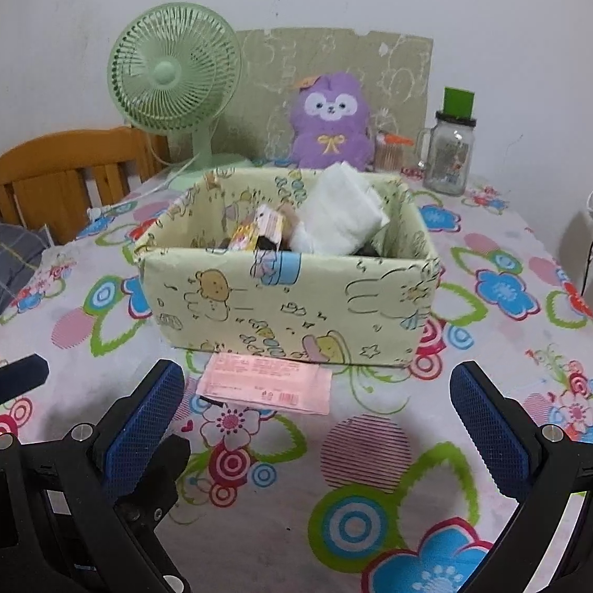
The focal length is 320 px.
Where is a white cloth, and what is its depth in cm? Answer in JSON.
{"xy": [343, 212], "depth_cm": 26.2}
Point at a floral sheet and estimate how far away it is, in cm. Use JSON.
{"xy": [378, 495], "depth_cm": 15.6}
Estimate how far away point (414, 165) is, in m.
0.618
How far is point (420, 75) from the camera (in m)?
0.522
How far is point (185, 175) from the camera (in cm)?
52.8
